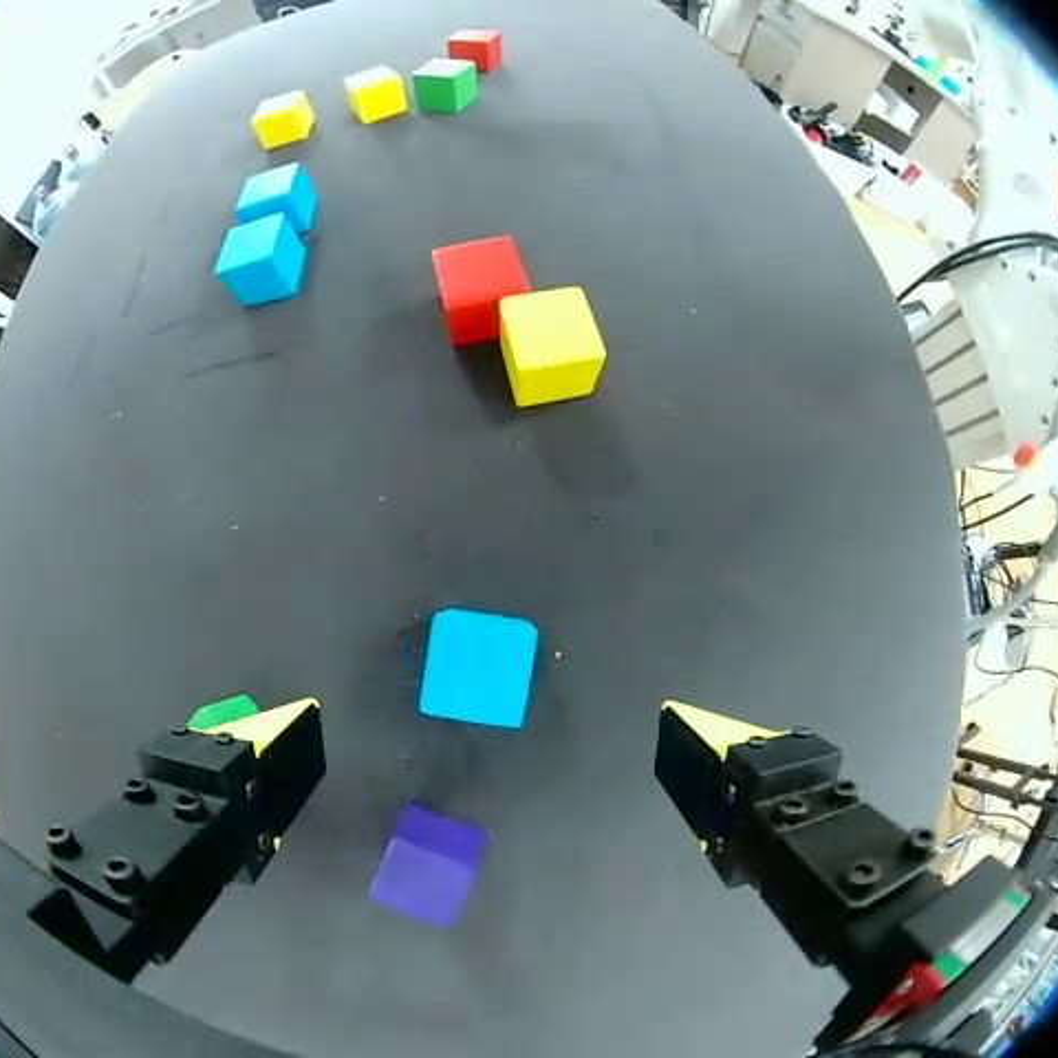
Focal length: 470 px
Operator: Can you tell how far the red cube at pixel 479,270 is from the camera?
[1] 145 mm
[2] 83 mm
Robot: 1
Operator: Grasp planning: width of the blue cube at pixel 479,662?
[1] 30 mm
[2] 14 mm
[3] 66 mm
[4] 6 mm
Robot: 1
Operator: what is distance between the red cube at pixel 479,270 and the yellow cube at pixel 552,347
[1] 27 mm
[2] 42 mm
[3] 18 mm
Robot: 2
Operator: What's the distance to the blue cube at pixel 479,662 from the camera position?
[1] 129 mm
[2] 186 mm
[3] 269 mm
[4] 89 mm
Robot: 1
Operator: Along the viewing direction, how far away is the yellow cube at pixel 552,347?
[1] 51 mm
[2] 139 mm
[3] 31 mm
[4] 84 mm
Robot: 2
